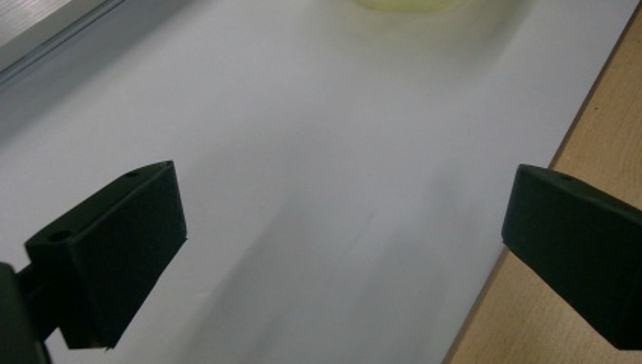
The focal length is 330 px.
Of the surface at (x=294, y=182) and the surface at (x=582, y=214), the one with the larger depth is the surface at (x=294, y=182).
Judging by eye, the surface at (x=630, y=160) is 5.5 inches from the camera.
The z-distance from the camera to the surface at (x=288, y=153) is 5.7 inches.
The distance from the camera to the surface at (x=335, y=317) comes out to 4.4 inches.
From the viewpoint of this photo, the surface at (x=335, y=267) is 4.7 inches away.
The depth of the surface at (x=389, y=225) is 4.9 inches.
